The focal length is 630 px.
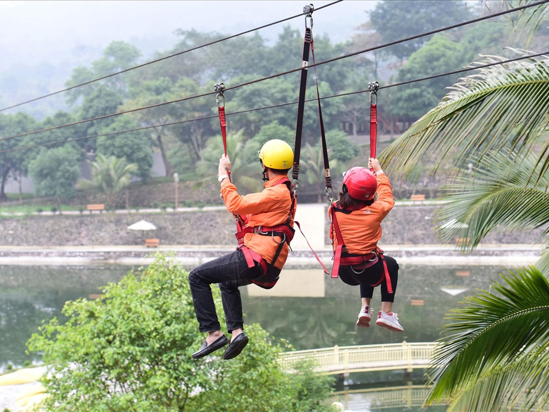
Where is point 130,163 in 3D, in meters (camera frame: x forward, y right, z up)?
(40.29, -9.20, 2.73)

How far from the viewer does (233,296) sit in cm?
403

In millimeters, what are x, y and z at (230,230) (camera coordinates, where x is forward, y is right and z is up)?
(35238, -2455, -1383)

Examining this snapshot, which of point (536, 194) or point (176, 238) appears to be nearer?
point (536, 194)

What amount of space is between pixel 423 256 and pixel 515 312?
2726 centimetres

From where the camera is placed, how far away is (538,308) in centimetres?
382

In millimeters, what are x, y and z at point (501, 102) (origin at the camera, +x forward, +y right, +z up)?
(3841, 1388, 636)

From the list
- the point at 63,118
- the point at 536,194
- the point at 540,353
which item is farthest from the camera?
the point at 63,118

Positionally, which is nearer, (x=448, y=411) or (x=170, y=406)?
(x=448, y=411)

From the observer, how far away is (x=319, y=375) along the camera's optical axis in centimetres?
1180

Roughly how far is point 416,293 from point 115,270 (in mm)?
14841

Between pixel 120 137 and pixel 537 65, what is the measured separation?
1469 inches

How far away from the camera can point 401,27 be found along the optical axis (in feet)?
187

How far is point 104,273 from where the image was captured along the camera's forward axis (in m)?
30.1

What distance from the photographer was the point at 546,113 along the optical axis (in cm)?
366

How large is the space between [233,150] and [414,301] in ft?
49.4

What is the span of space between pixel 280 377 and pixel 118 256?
81.9 ft

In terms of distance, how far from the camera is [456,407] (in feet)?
14.0

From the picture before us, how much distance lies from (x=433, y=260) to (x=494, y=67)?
26725mm

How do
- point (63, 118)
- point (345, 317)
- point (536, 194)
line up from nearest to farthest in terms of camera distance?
point (536, 194) → point (345, 317) → point (63, 118)

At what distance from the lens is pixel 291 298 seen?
2381 cm

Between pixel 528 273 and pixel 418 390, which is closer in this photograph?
pixel 528 273

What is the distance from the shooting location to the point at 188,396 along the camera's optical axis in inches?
370
